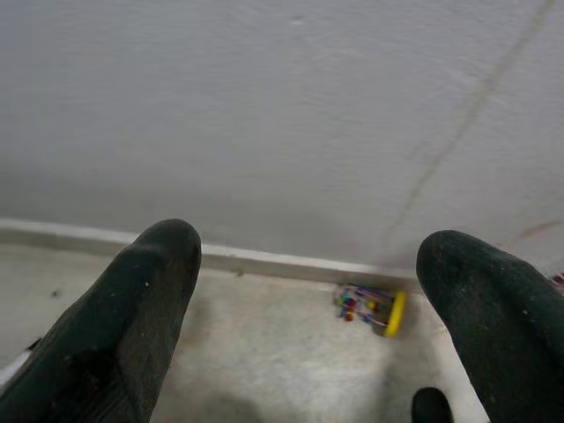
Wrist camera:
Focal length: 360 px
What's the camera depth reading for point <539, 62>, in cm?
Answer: 24.6 centimeters
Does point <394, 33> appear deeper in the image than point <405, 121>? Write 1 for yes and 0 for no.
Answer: 0
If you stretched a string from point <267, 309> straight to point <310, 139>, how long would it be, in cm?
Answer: 45.2 centimeters
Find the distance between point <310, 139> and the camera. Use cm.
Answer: 35.1 centimeters
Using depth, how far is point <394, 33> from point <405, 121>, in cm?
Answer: 8.9 centimeters
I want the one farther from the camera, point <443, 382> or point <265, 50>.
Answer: point <443, 382>
